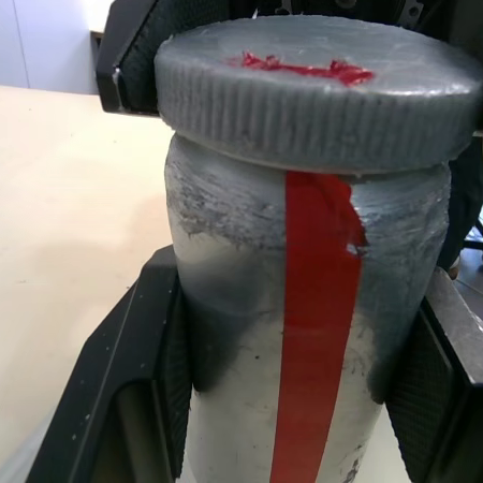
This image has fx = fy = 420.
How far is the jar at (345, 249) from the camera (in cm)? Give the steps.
Physical span ≈ 4.0 cm
Opposite edges: (174, 249), (439, 249)
Span in pixels = 439 - 174 = 265 px
Distance = focal length × physical span / span in pixels = 420 × 4.0 / 265 = 6.3 cm
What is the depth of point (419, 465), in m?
0.066
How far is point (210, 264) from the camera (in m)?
0.061
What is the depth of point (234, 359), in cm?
6.7
